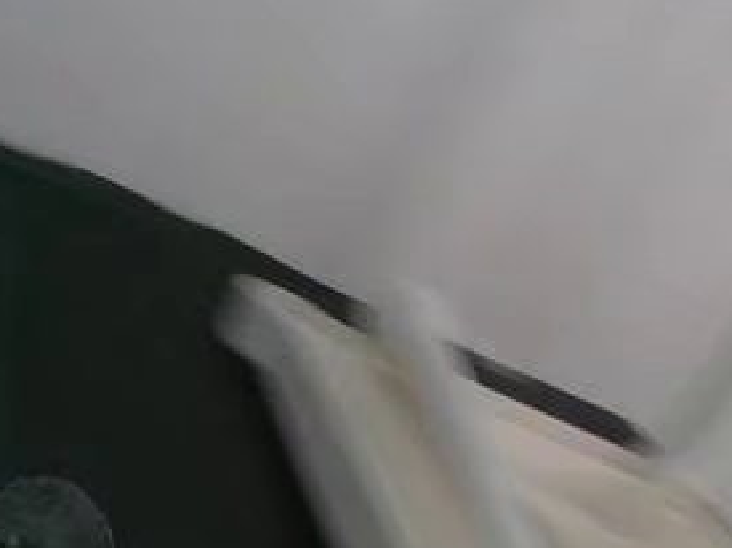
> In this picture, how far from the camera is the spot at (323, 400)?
The spot at (323, 400) sits about 54.9 cm away.
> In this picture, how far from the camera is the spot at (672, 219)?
The spot at (672, 219) sits about 85.9 cm away.
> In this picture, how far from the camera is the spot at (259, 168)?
The spot at (259, 168) sits about 79.0 cm away.
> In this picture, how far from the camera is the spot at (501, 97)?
The spot at (501, 97) sits about 80.2 cm away.
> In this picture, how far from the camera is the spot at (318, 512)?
The spot at (318, 512) sits about 50.6 cm away.
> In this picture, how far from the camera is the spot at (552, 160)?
The spot at (552, 160) sits about 82.5 cm away.
